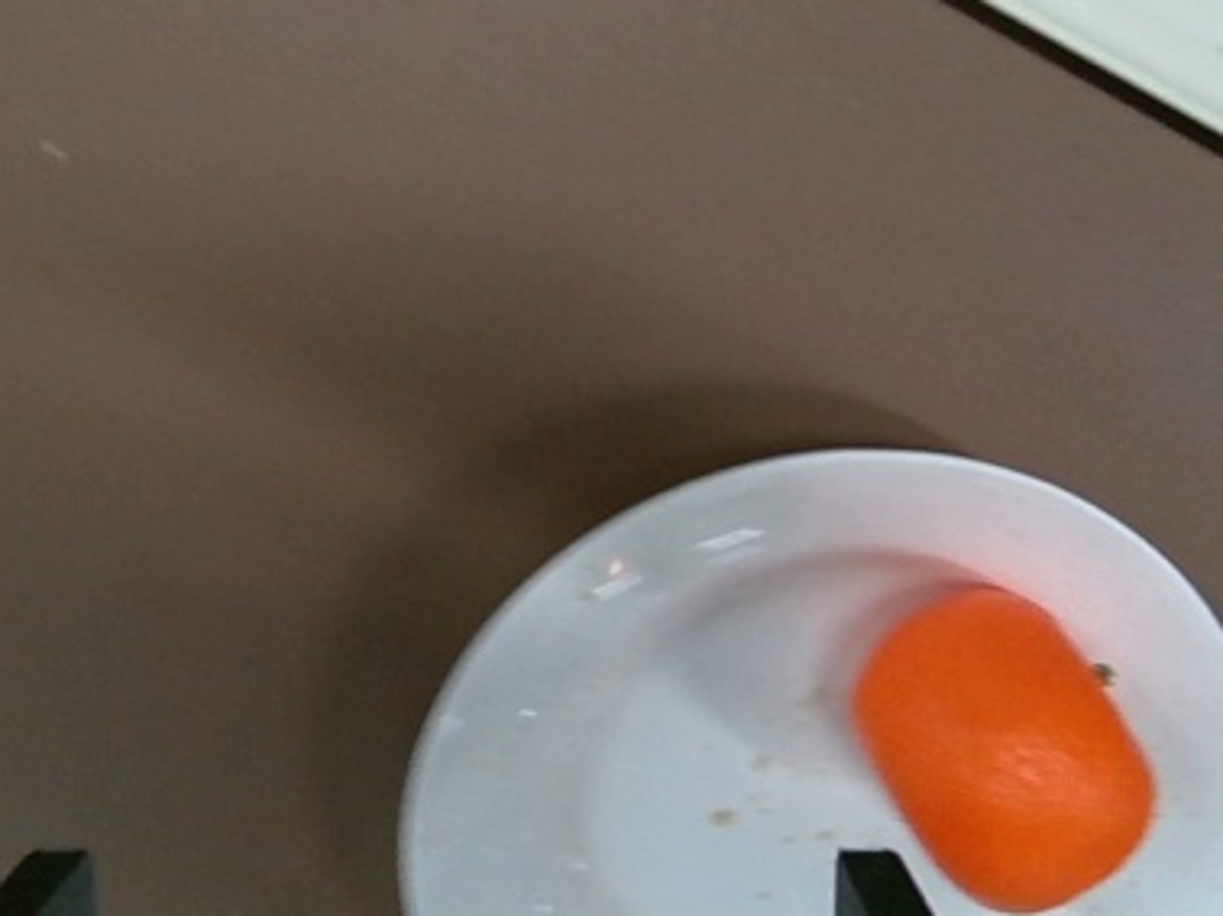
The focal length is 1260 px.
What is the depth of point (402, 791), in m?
0.352
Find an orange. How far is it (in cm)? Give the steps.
Pixel: (1007, 759)
Edge pixels: (901, 811), (1104, 690)
Size in the image = √((1104 − 901)² + (811 − 690)²) = 236 px
True size ≈ 5.5 cm
Distance from the camera = focal length × true size ÷ size in the image = 1260 × 5.5 ÷ 236 = 29.4 cm
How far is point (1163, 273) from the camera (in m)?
0.316
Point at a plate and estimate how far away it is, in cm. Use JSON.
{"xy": [642, 778], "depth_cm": 33.4}
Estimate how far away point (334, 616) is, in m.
0.335
